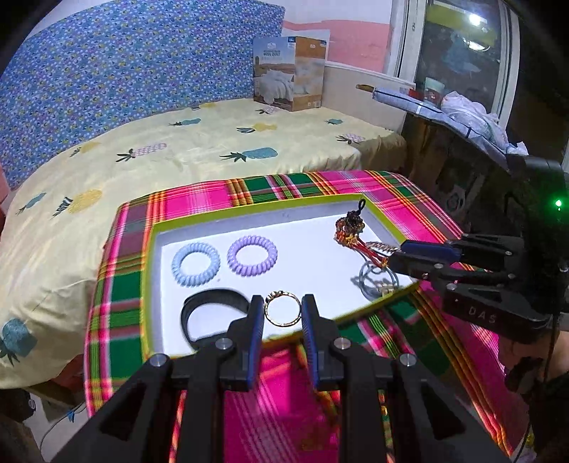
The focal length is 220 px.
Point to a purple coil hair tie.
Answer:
(252, 255)

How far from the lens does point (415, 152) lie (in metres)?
0.795

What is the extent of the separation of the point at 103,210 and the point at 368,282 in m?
0.535

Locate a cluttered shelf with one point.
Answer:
(463, 113)

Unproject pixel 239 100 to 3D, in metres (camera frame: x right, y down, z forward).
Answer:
(-0.284, -0.973, 1.230)

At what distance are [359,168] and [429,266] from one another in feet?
2.355

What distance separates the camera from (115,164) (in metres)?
0.545

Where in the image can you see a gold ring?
(283, 308)

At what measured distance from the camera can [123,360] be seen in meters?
0.132

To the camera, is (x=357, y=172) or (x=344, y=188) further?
(x=357, y=172)

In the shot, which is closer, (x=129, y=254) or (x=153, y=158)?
(x=129, y=254)

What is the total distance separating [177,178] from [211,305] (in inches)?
16.08

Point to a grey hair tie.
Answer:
(377, 281)

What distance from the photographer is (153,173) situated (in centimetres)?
49.7

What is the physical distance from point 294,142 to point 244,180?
0.466 metres

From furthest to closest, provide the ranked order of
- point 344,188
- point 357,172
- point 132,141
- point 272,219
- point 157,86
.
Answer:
point 157,86, point 132,141, point 357,172, point 344,188, point 272,219

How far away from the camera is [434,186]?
1.069 m

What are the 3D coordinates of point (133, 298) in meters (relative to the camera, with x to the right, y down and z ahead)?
(-0.147, 0.054, 0.177)

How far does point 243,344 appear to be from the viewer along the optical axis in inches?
3.04

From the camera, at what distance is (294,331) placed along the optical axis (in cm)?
14.7

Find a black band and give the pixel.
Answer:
(209, 310)

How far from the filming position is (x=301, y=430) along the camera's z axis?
11.8cm

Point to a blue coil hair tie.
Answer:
[195,263]
